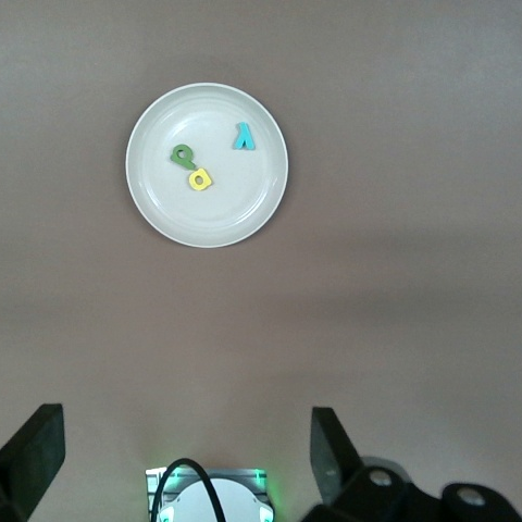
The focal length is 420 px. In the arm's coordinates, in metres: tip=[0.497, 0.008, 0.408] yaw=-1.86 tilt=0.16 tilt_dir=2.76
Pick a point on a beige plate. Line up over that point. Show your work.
Beige plate: pixel (216, 216)
Where the gripper would land: (211, 224)
Offset right in the picture: about 0.007 m
Offset up in the picture: about 0.008 m
Picture right, in the arm's axes = (cos(yaw), sin(yaw)) = (cos(-1.86), sin(-1.86)) = (-0.285, -0.958)
Picture up, in the arm's axes = (-sin(yaw), cos(yaw)) = (0.958, -0.285)
Move = offset right * picture right + offset up * picture up = 0.007 * (-0.285, -0.958) + 0.008 * (0.958, -0.285) = (0.006, -0.009) m
Goal = tip + move = (0.497, 0.008) + (0.006, -0.009) = (0.503, -0.001) m
Length of the move = sqrt(0.006^2 + (-0.009)^2) = 0.011 m
Lined up before moving (within 0.02 m)? 0.011 < 0.02, so yes
